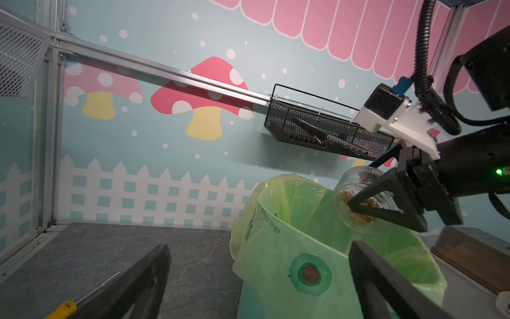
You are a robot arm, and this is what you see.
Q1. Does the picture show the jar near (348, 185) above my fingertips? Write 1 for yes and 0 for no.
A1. 1

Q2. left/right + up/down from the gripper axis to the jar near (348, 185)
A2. 13.3 centimetres right and 6.8 centimetres down

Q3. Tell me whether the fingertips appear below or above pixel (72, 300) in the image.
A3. above

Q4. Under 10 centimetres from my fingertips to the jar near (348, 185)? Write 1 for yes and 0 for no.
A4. 0

